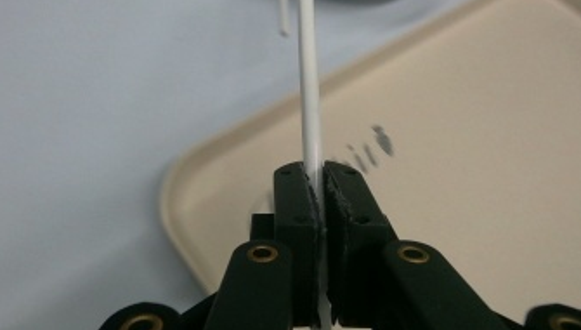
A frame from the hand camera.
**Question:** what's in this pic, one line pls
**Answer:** A dark gripper holding a thin white rod over a beige tray on a pale bluish surface.

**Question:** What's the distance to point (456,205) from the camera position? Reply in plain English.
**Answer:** Close to 208 mm.

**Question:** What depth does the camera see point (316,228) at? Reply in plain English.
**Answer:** Approximately 80 mm.

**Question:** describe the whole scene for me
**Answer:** A dark two-jaw gripper is closed around a thin white rod that runs up out of the top of the frame. Behind it is a beige tray with rounded corners and some grey markings, on a pale bluish surface. Part of another thin pale object and something dark show at the top edge.

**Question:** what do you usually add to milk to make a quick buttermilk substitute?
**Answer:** Lemon juice or vinegar

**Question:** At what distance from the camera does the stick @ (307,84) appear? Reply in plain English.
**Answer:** Somewhere near 115 mm.

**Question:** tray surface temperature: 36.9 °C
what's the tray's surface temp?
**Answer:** The tray surface is at 36.9 °C.

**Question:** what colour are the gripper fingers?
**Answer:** Black or very dark green

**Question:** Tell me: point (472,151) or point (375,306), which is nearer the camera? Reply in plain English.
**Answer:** The closer one is point (375,306).

